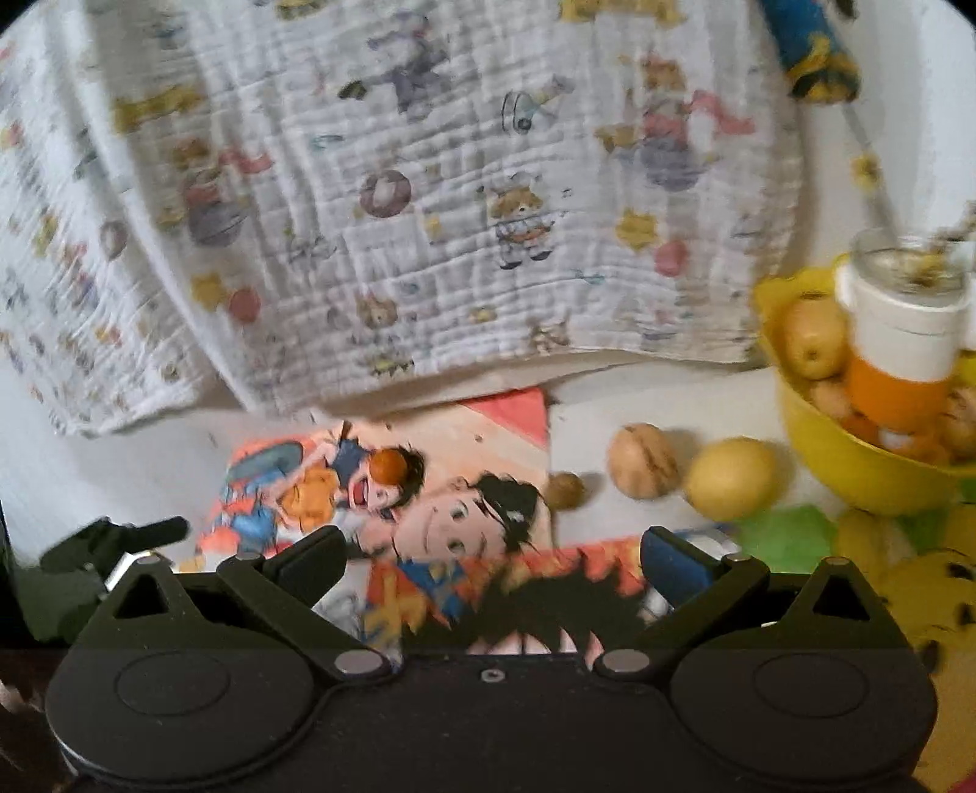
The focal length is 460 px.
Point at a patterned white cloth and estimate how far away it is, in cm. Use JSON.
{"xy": [306, 202], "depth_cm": 26.7}
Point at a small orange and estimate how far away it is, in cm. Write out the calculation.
Location: (388, 466)
Endpoints: (369, 466), (407, 466)
Size in the image = 407 - 369 = 38 px
Physical size ≈ 3.4 cm
Depth = focal length * physical size / size in the image = 460 * 3.4 / 38 = 41.2 cm
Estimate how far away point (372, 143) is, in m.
0.242
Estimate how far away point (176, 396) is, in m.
0.389
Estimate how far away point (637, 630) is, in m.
0.243
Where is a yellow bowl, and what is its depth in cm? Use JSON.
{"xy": [876, 480], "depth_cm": 18.8}
